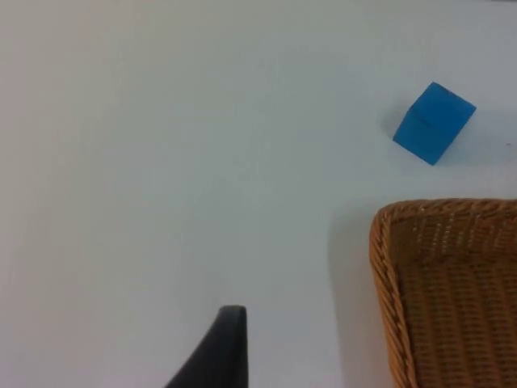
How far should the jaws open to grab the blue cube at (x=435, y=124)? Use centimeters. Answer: 5.0 centimetres
